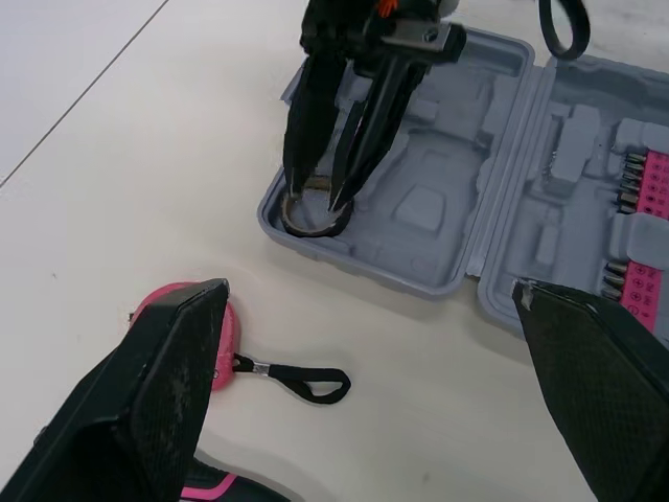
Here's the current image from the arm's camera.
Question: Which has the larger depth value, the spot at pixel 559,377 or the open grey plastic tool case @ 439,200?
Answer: The more distant is the open grey plastic tool case @ 439,200.

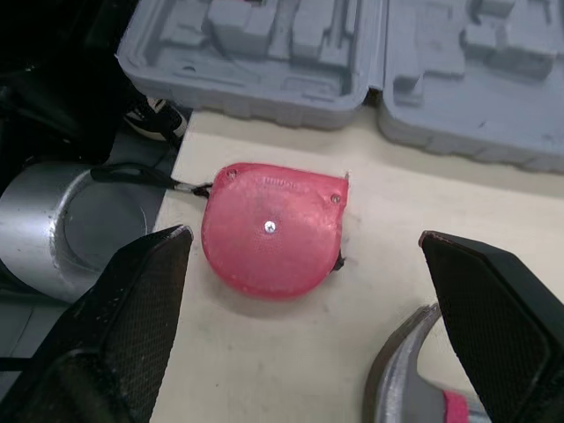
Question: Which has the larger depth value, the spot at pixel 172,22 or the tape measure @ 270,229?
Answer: The more distant is the spot at pixel 172,22.

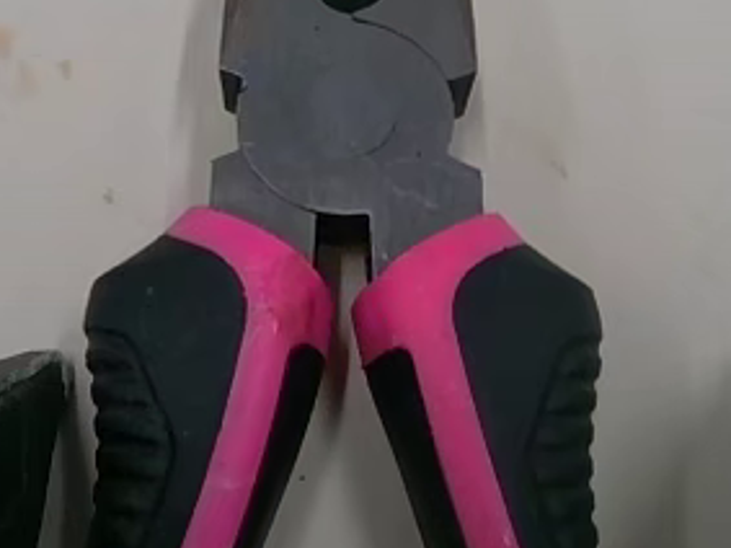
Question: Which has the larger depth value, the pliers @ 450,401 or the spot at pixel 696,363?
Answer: The more distant is the spot at pixel 696,363.

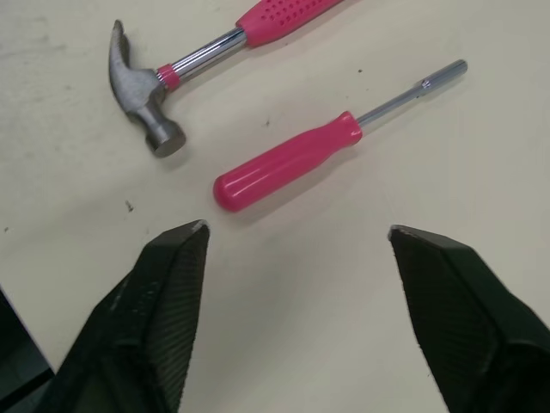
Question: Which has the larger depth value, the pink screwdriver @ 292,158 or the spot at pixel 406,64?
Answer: The more distant is the spot at pixel 406,64.

